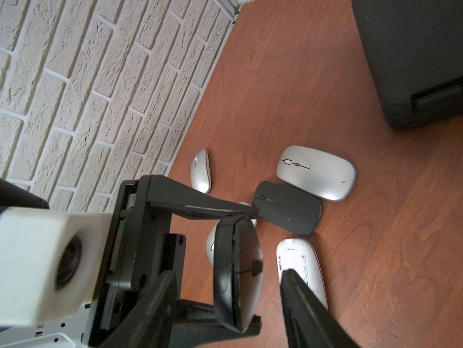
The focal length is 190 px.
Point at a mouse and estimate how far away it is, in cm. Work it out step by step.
Pixel: (313, 169)
Edges: (280, 157), (352, 186)
Size in pixels = √((352 - 280)² + (186 - 157)²) = 78 px
Actual size ≈ 10.8 cm
Distance = focal length · actual size / size in pixels = 190 · 10.8 / 78 = 26.3 cm
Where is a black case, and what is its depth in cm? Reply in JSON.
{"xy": [440, 48], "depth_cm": 17.5}
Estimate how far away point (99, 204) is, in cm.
59.0
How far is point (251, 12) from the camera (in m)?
0.502
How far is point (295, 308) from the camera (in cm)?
8.2
